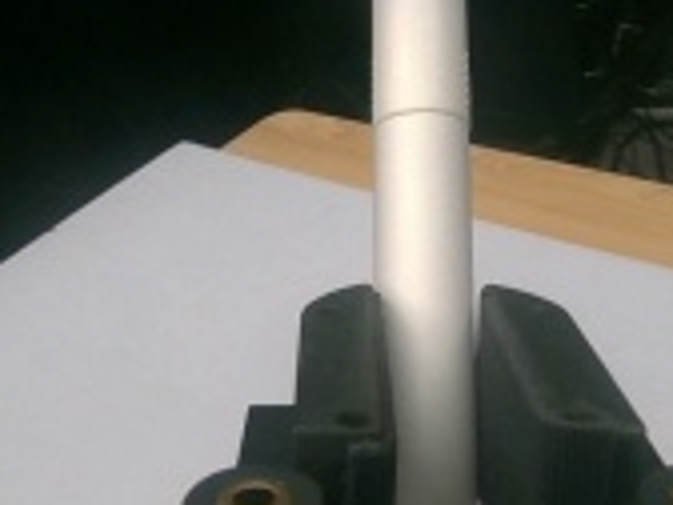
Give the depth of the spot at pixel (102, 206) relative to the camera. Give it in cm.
The spot at pixel (102, 206) has a depth from the camera of 59.2 centimetres.
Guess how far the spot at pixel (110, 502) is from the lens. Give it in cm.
The spot at pixel (110, 502) has a depth from the camera of 37.6 centimetres.
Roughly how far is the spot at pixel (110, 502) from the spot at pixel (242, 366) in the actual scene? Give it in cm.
From the spot at pixel (110, 502) to the spot at pixel (242, 366) it is 9.4 centimetres.
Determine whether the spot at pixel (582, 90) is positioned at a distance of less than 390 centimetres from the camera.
Yes
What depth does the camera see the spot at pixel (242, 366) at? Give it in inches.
The estimated depth of the spot at pixel (242, 366) from the camera is 17.1 inches.
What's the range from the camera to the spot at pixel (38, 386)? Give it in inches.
Looking through the camera, the spot at pixel (38, 386) is about 17.7 inches away.
